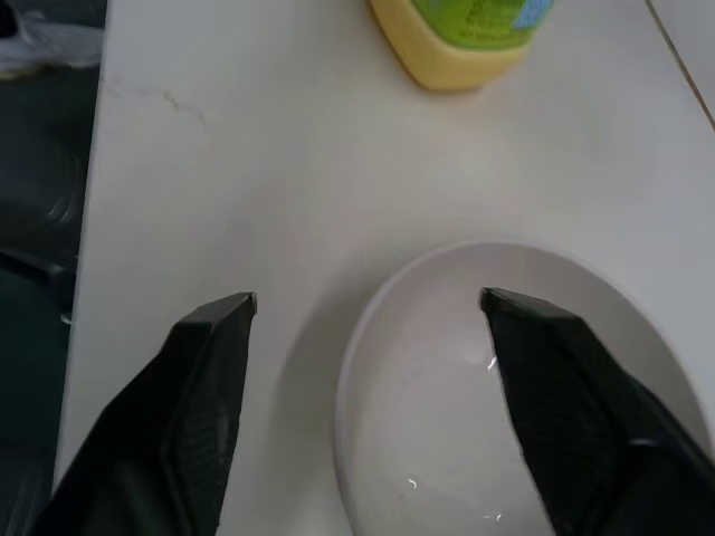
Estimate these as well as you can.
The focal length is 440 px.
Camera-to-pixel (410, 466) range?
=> 16.4 cm
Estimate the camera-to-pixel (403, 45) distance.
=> 21.5 cm
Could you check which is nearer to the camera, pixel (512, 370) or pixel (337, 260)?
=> pixel (512, 370)
